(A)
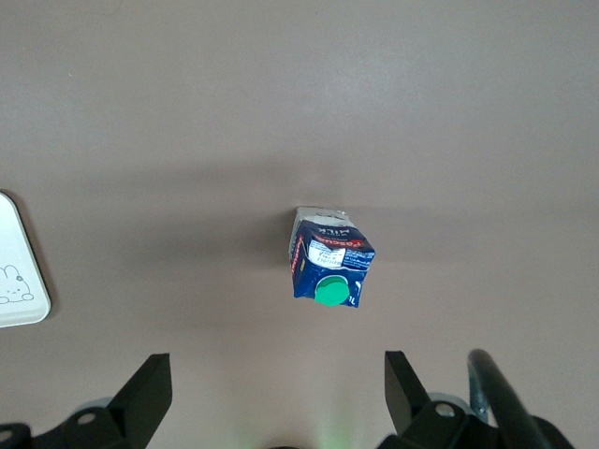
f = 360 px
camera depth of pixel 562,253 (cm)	56.2
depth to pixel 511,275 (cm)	57.2
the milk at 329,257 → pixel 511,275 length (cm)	38.5
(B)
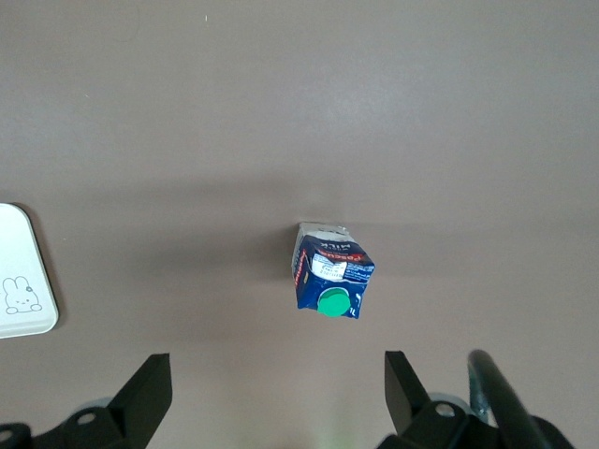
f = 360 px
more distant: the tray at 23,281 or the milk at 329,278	tray
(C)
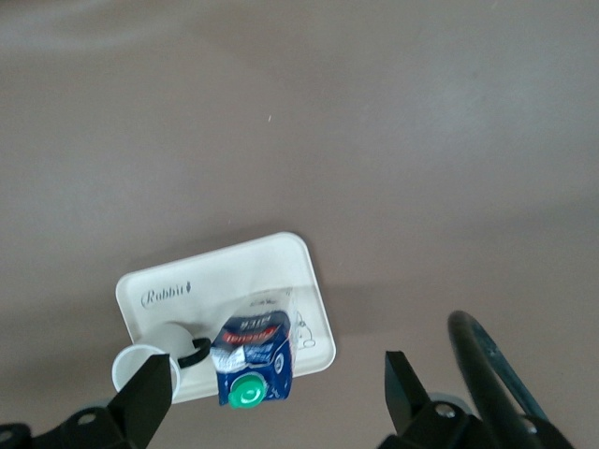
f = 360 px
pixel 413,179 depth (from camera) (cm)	50.9
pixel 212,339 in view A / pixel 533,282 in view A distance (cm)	53.1
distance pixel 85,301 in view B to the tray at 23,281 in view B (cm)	9.9
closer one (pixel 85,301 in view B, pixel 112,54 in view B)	pixel 112,54 in view B
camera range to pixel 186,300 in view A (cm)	58.5
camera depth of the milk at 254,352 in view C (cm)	35.5
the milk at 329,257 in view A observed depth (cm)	34.5
